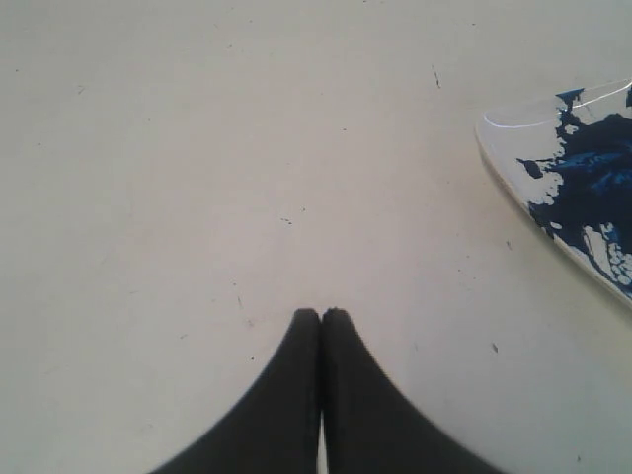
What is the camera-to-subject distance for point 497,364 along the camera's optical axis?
250 millimetres

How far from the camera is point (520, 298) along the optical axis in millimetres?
278

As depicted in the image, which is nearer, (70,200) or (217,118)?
(70,200)

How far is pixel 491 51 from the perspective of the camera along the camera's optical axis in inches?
18.94

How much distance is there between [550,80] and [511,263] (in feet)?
0.763

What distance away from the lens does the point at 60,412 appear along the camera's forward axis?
0.230 metres

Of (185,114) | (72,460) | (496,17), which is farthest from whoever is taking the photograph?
(496,17)

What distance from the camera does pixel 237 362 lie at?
0.812ft

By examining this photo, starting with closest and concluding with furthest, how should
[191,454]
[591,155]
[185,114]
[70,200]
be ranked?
[191,454]
[70,200]
[591,155]
[185,114]

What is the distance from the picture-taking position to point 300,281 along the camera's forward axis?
28.1 centimetres

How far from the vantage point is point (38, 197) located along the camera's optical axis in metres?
0.324

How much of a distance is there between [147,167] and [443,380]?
241 millimetres

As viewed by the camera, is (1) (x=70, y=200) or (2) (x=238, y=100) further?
(2) (x=238, y=100)

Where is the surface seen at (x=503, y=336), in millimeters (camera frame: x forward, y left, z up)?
(261, -101, -65)

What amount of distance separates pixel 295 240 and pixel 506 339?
131 mm

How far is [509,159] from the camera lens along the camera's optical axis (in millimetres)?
348

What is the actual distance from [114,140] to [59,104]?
75 mm

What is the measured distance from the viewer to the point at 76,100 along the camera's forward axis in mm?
407

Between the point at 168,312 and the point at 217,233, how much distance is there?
60mm

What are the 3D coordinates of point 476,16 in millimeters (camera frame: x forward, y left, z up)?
(536, -177, 217)

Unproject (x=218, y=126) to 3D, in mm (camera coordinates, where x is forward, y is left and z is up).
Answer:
(384, 75, 70)

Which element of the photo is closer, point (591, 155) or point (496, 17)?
point (591, 155)
